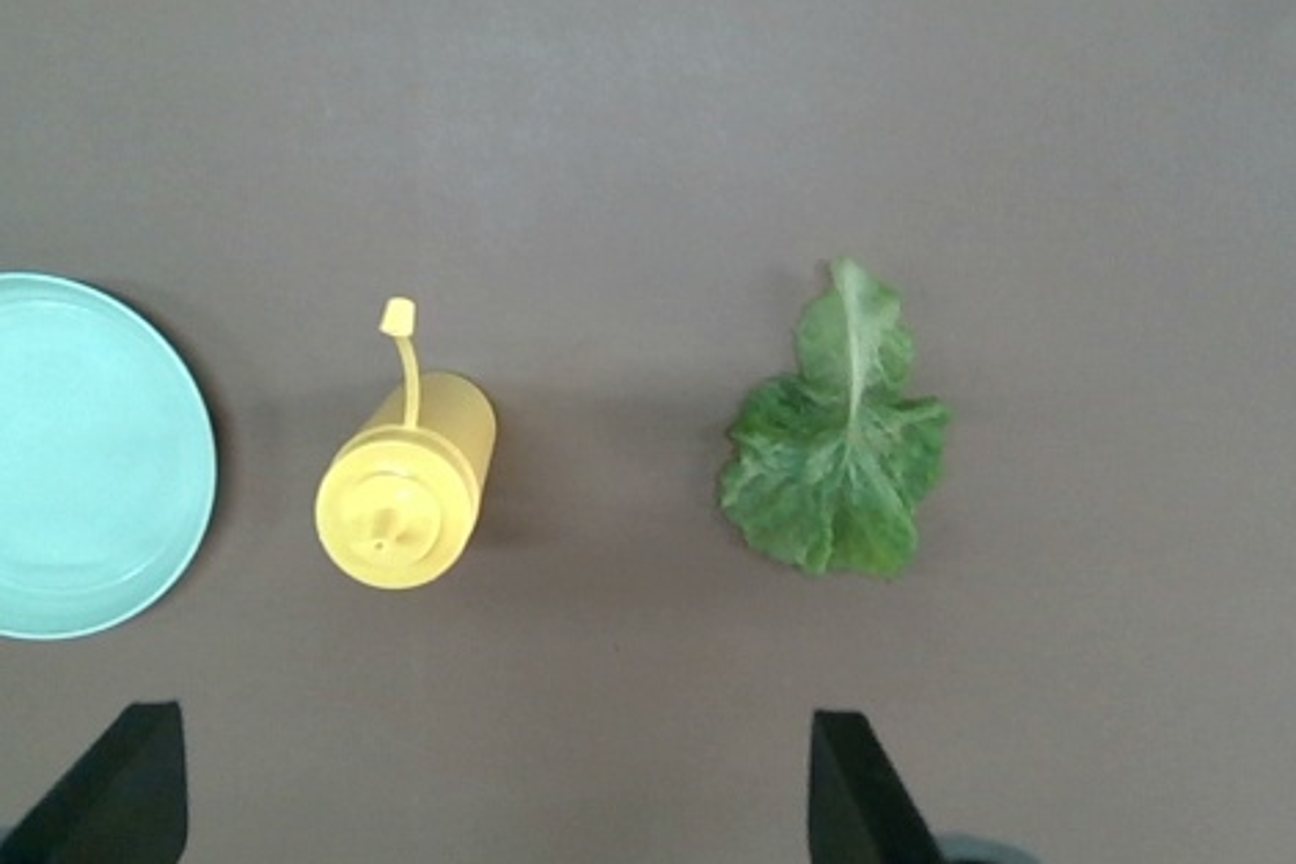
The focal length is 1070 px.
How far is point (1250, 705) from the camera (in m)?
0.596
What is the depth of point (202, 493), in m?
0.570
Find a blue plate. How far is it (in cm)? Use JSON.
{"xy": [31, 455], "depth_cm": 57.9}
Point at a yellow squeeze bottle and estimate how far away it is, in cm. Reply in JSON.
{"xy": [397, 502], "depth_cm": 41.5}
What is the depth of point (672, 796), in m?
0.607
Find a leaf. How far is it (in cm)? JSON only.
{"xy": [826, 480], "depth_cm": 56.9}
